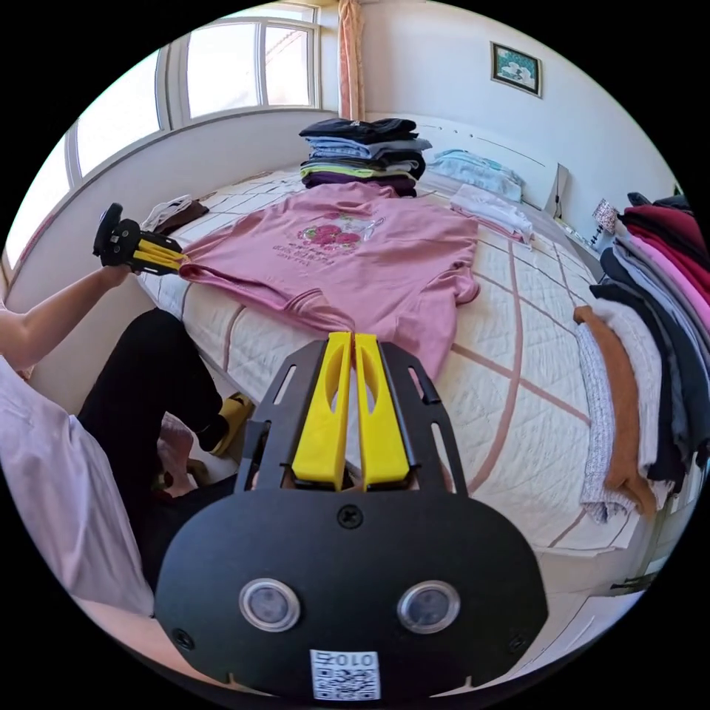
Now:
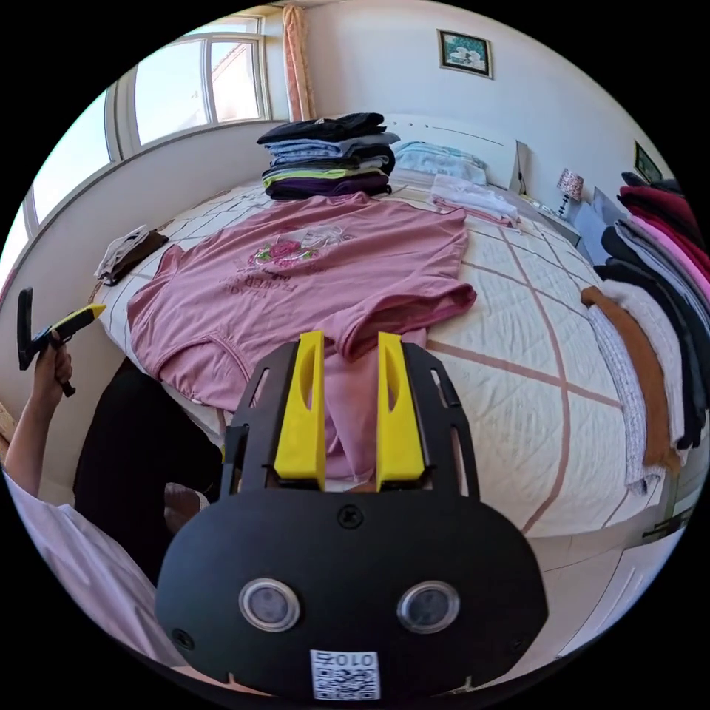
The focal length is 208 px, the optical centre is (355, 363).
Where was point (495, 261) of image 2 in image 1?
[488, 268]
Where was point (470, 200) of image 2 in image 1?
[487, 212]
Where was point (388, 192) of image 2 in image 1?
[413, 196]
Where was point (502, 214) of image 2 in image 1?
[515, 229]
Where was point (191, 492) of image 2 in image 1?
[189, 432]
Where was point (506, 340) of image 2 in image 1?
[467, 330]
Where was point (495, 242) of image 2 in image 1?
[498, 253]
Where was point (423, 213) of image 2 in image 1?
[436, 218]
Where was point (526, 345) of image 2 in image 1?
[486, 337]
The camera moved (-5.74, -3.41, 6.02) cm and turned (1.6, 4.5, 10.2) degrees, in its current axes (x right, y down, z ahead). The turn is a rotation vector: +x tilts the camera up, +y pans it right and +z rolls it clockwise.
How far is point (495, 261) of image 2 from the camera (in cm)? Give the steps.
Same point in image 1: (488, 268)
Lens distortion: too large to triangulate
Depth: about 31.0 cm
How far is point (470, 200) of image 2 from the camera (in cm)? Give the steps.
Same point in image 1: (487, 212)
Lens distortion: too large to triangulate
Depth: about 43.7 cm
